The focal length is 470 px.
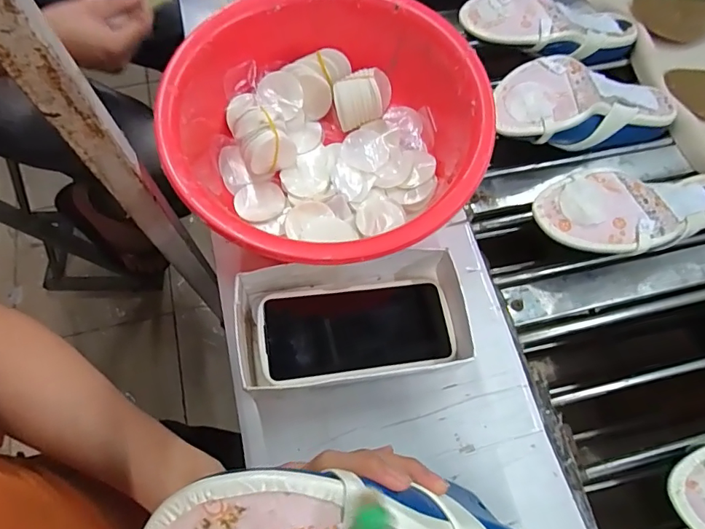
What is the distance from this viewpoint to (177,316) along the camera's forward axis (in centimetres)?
126.3

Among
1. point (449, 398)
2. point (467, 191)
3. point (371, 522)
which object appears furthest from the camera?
point (449, 398)

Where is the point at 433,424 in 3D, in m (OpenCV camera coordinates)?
(0.070, 0.138, 0.407)

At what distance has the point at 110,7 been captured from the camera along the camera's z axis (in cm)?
52.4

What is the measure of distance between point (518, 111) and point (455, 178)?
0.559 ft

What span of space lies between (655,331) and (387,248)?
1.996 ft

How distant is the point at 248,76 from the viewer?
0.477m

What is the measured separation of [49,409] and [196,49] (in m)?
0.315

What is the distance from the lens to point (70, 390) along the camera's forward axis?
31.2 centimetres

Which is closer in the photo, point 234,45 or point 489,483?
point 489,483

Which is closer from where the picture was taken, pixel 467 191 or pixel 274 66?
pixel 467 191

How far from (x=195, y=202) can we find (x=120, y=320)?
1.035 metres

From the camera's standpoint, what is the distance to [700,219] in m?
0.497

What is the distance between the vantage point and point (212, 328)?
1258 mm

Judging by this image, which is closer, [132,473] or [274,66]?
[132,473]

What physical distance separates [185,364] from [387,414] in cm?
95.8

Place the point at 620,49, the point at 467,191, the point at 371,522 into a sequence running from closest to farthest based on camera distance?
the point at 371,522
the point at 467,191
the point at 620,49

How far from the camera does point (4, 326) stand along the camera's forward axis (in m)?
0.319

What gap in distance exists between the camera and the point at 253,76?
0.480 metres

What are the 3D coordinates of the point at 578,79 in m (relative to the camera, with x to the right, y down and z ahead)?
(0.246, -0.202, 0.513)

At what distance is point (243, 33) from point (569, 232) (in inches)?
14.57

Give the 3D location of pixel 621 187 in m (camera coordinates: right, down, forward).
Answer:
(0.265, -0.076, 0.463)

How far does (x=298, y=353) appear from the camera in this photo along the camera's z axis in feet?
1.287
